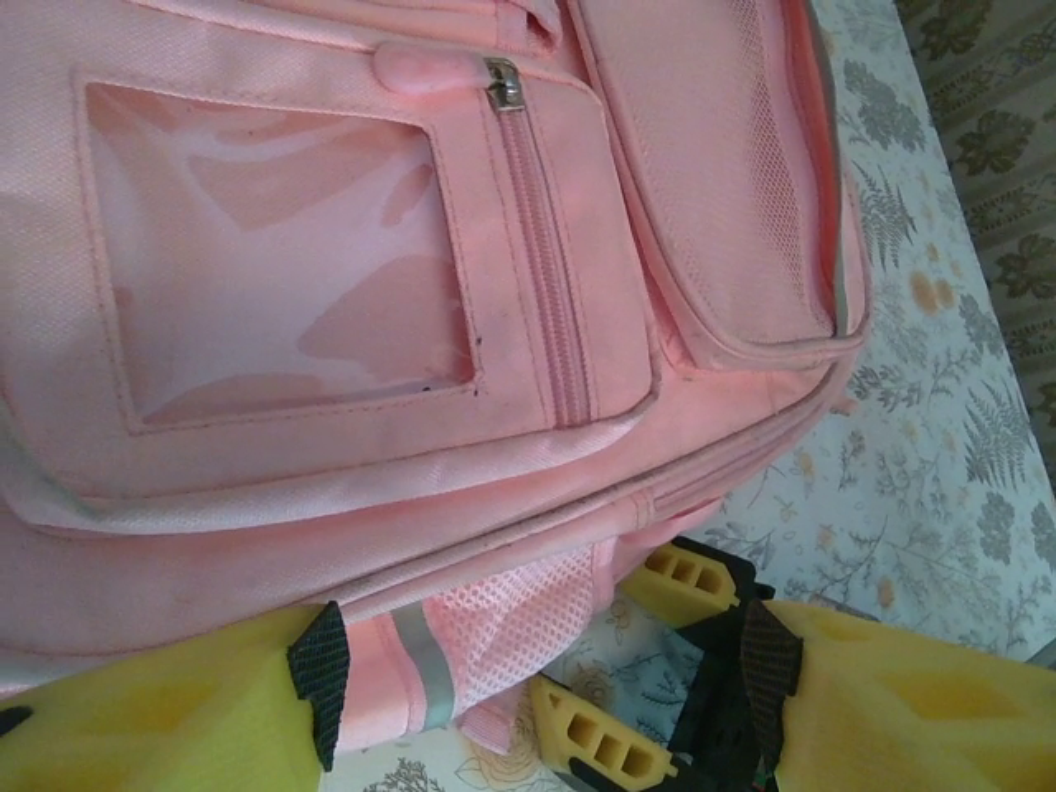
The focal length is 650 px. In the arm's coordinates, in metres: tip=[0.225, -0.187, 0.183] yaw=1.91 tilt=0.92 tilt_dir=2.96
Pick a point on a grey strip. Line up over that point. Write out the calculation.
Grey strip: at (416, 636)
Spot straight below the gripper: (385, 624)
Gap right in the image ≈ 0.020 m
Gap up in the image ≈ -0.004 m
Image right, in the arm's axes = (cos(yaw), sin(yaw)) = (cos(1.91), sin(1.91)) = (-0.333, 0.943)
Image up, in the arm's axes = (-sin(yaw), cos(yaw)) = (-0.943, -0.333)
Move = gap right × image right + gap up × image up = 0.020 × (-0.333, 0.943) + (-0.004) × (-0.943, -0.333) = (-0.003, 0.020) m
Goal = tip + move = (0.225, -0.187) + (-0.003, 0.020) = (0.222, -0.167) m
Length of the move = √((-0.003)² + 0.020²) = 0.02022 m
Lined up already (within 0.02 m)? 0.02022 ≥ 0.02, so no
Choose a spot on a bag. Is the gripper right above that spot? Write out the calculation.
Bag: at (413, 306)
Spot straight below the gripper: (385, 624)
Gap right in the image ≈ -0.001 m
Gap up in the image ≈ 0.075 m
Image right, in the arm's axes = (cos(yaw), sin(yaw)) = (cos(1.91), sin(1.91)) = (-0.333, 0.943)
Image up, in the arm's axes = (-sin(yaw), cos(yaw)) = (-0.943, -0.333)
Move = gap right × image right + gap up × image up = -0.001 × (-0.333, 0.943) + 0.075 × (-0.943, -0.333) = (-0.070, -0.026) m
Goal = tip + move = (0.225, -0.187) + (-0.070, -0.026) = (0.155, -0.213) m
Length of the move = √((-0.070)² + (-0.026)²) = 0.075 m
Lined up (within 0.02 m)? 0.075 ≥ 0.02, so no
